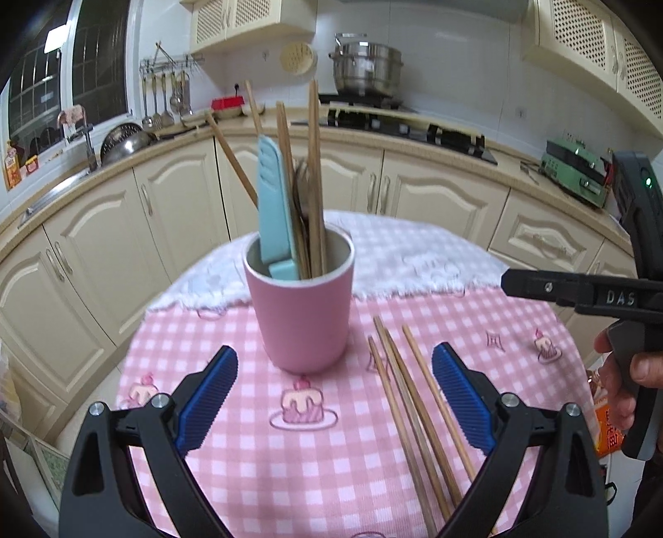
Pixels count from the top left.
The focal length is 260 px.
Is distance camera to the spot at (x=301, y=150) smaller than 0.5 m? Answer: No.
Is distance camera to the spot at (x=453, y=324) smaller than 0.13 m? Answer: No.
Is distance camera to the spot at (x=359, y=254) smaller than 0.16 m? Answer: No.
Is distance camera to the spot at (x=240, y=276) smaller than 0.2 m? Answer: No.
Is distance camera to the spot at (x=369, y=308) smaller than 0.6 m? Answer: Yes.
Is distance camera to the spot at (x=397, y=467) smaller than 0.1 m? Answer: No.
